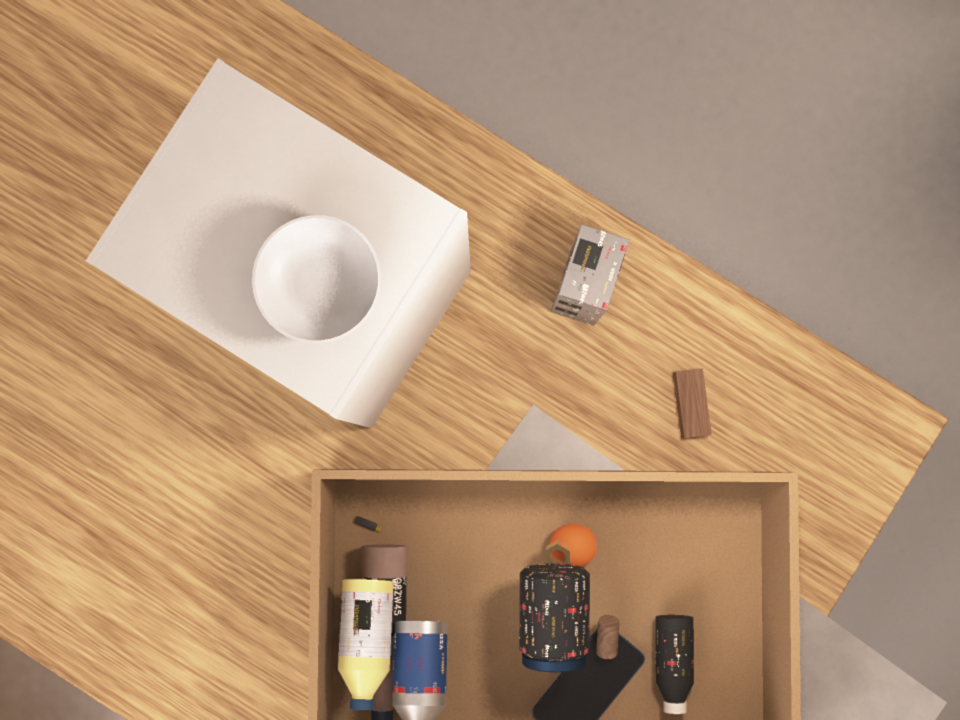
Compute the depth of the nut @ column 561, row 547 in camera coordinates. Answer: 5.7 feet.
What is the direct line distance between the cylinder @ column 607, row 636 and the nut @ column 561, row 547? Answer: 0.4 feet.
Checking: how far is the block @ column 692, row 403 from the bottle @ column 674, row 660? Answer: 1.1 feet.
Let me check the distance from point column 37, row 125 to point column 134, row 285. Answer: 1.9 feet.
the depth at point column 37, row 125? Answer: 6.1 feet.
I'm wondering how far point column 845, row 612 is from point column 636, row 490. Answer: 3.2 feet.
